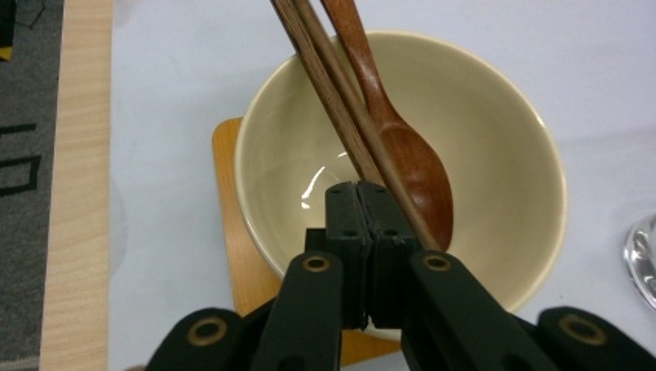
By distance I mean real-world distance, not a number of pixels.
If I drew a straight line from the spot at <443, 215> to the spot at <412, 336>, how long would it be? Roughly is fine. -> 0.09 m
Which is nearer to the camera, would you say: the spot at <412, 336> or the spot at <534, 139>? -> the spot at <412, 336>
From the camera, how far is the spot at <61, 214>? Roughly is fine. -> 0.19 m
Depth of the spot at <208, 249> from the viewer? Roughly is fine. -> 0.17 m
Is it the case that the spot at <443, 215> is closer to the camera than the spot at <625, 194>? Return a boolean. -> true
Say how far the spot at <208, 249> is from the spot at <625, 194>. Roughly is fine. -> 0.25 m
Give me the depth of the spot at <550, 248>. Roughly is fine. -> 0.11 m
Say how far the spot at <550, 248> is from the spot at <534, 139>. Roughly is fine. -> 0.04 m
